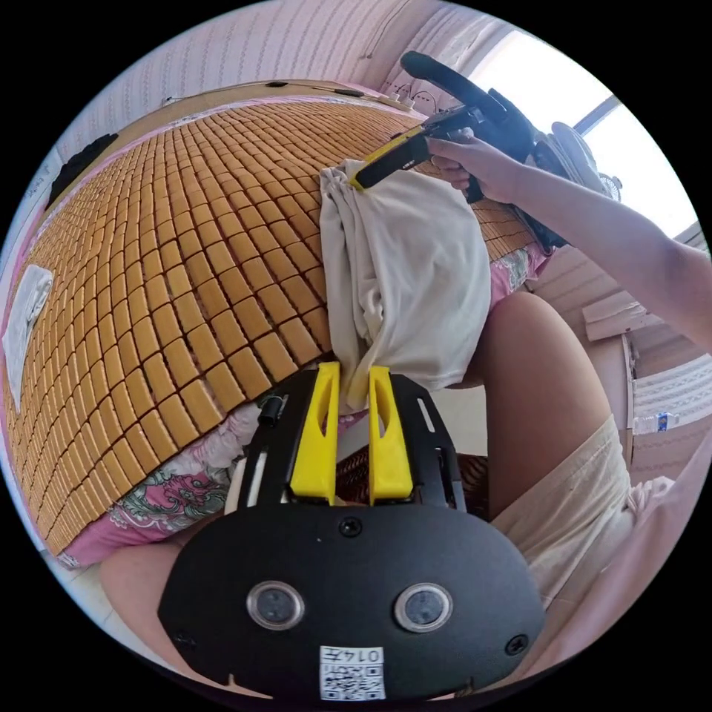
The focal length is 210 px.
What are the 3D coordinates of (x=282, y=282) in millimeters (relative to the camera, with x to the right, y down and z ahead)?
(-76, -76, 186)

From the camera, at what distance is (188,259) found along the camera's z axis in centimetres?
15.9

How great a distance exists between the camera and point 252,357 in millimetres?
165

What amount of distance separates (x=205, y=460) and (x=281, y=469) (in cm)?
14.4

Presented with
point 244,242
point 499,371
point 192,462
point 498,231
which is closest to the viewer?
point 192,462

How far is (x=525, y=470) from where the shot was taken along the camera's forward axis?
0.655 ft

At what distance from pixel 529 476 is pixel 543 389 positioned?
0.394 feet

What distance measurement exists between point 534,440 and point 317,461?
289mm

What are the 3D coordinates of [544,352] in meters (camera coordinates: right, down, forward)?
(0.277, -0.014, 0.243)

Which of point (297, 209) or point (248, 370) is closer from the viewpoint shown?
point (248, 370)

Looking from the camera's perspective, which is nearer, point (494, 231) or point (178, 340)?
point (178, 340)

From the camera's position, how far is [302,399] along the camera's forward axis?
3.65 inches

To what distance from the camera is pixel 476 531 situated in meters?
0.04

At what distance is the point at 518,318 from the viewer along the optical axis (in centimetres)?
29.7

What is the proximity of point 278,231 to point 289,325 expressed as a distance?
0.392 ft

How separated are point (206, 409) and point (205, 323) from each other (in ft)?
0.25

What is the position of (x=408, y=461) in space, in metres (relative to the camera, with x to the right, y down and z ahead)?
(0.017, 0.036, 0.070)

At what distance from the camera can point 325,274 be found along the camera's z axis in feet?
0.65

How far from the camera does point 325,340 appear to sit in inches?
7.43

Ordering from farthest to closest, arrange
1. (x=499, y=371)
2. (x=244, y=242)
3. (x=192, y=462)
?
(x=499, y=371) > (x=244, y=242) > (x=192, y=462)

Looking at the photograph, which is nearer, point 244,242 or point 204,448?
point 204,448

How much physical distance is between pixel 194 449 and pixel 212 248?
0.657ft

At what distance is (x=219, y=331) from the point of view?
16.0 cm
